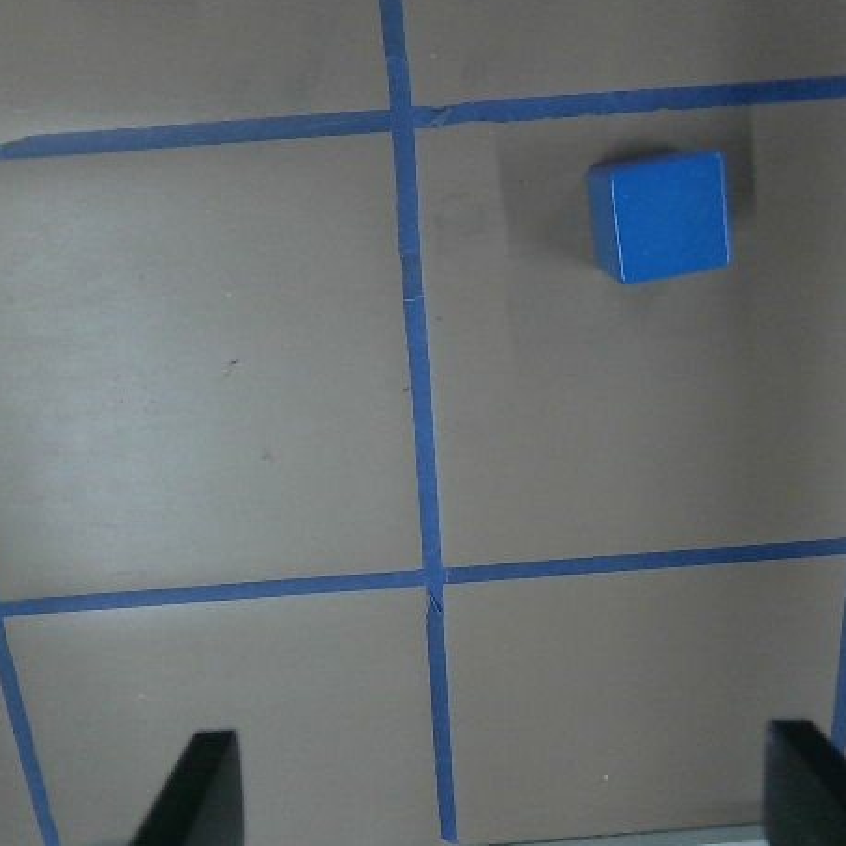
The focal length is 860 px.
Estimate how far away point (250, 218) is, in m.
0.411
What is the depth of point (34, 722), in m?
0.497
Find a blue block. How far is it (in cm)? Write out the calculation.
Location: (659, 209)
Edges: (653, 158), (668, 276)
Apparent span = √((668 - 653)² + (276 - 158)²) = 119 px
Physical span ≈ 5.0 cm
Distance from the camera = focal length × physical span / apparent span = 860 × 5.0 / 119 = 36.1 cm
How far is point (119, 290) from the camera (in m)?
0.420
